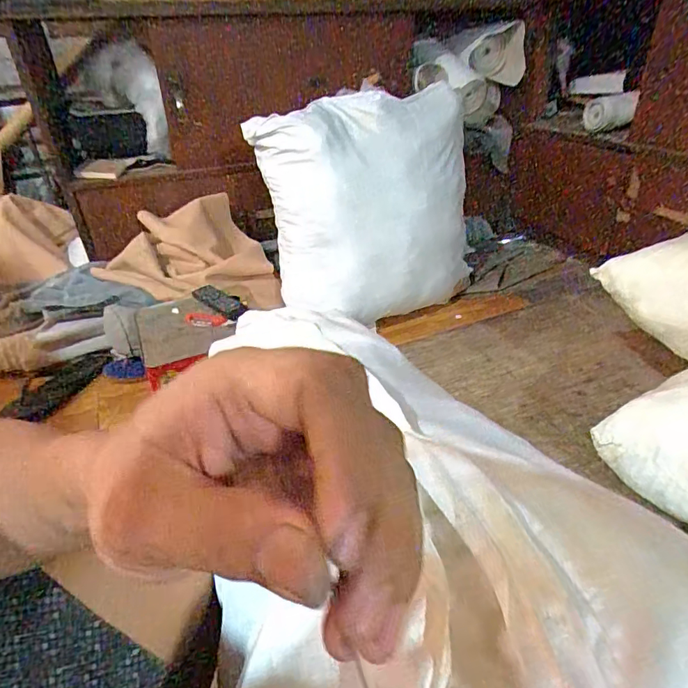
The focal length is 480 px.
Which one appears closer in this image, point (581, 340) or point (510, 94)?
point (581, 340)

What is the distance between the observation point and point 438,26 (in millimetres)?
1257

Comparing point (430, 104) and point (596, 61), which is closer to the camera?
point (430, 104)

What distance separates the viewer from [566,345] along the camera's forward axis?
3.949 feet

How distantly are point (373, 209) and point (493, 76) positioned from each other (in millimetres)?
704

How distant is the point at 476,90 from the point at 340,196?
0.69m

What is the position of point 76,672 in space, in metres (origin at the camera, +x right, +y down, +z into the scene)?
(-0.163, 0.200, 0.292)

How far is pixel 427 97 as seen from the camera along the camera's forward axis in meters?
1.17

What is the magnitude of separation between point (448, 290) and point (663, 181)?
2.364ft

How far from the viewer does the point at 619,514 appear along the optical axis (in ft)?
0.87

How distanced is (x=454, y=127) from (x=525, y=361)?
0.61 meters

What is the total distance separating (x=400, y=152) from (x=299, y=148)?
234mm

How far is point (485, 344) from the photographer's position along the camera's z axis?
48.04 inches

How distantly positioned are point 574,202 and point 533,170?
17.0cm

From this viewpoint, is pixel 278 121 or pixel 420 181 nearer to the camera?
pixel 278 121

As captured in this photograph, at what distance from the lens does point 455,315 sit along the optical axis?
4.420 ft

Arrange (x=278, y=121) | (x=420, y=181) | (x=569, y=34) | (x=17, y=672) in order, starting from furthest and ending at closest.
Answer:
(x=569, y=34), (x=420, y=181), (x=278, y=121), (x=17, y=672)

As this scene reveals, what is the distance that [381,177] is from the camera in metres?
1.09

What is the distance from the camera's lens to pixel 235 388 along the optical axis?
0.14m

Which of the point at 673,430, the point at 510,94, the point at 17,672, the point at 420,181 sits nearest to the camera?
the point at 17,672

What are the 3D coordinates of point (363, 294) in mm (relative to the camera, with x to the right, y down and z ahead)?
(50, -125, 1219)

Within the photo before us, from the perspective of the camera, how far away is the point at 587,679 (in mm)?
178

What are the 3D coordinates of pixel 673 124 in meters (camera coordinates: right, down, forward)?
(0.916, -0.610, 1.332)
